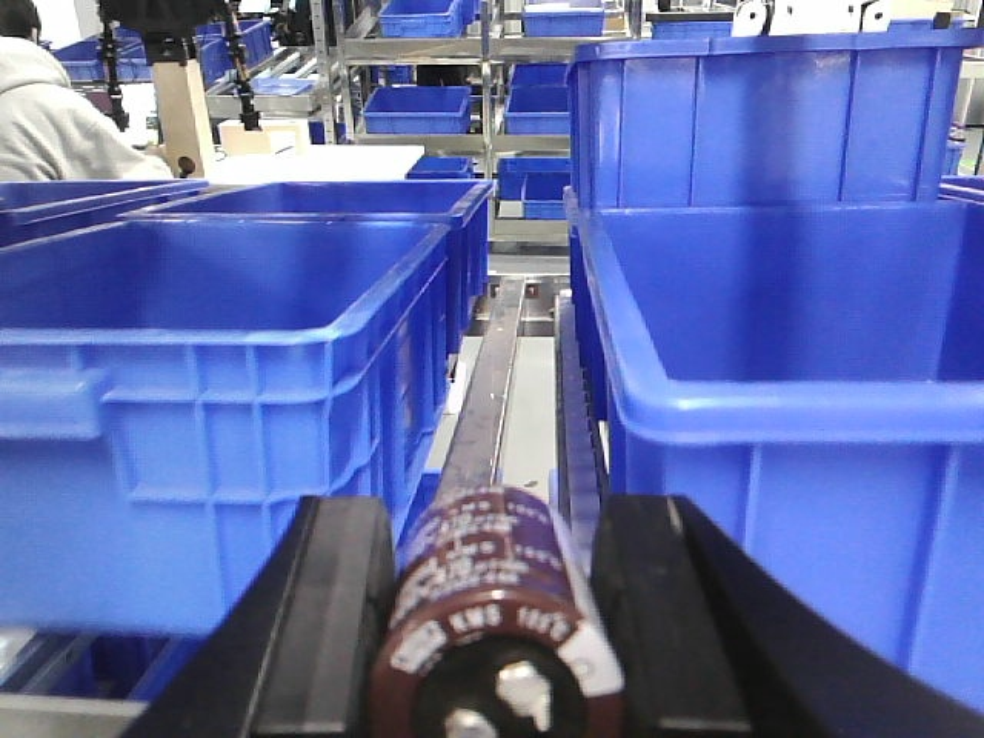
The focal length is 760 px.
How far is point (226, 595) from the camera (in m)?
0.366
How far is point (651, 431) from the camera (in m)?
0.259
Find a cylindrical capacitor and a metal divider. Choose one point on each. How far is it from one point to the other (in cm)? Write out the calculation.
Cylindrical capacitor: pixel (495, 624), depth ≈ 9.0 cm
Metal divider: pixel (509, 369), depth ≈ 75.0 cm
Difference across the image ≈ 2.3 cm
Depth difference = 75.0 - 9.0 = 66.0 cm
Total distance = sqrt(difference across the image^2 + depth difference^2) = sqrt(2.3^2 + 66.0^2) = 66.0 cm
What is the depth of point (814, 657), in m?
0.076
